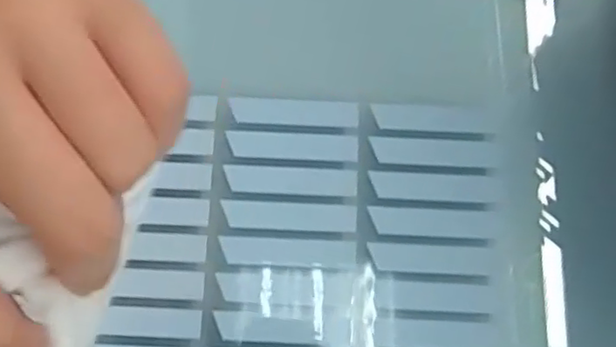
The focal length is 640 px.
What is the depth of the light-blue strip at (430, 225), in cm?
20.1
